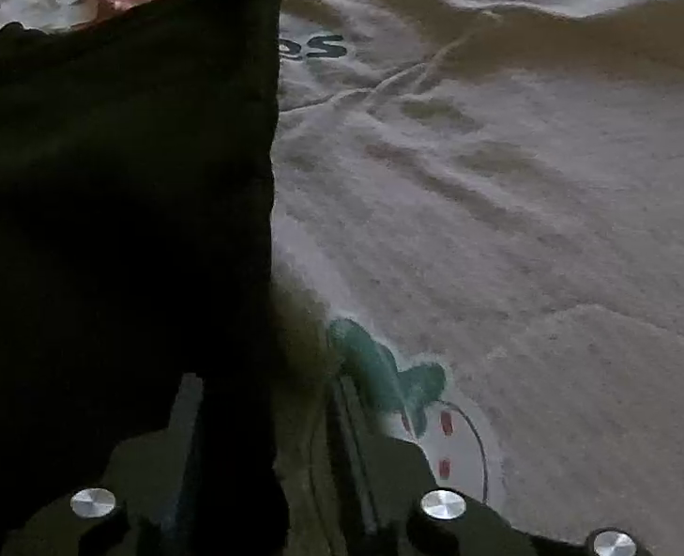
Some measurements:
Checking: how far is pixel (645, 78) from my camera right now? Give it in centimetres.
18.4
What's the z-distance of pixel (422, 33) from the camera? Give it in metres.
0.213
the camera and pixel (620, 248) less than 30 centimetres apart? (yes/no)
Yes
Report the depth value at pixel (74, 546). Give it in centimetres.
6.5
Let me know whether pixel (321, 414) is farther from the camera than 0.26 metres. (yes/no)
No
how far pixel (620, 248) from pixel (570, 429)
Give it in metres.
0.056
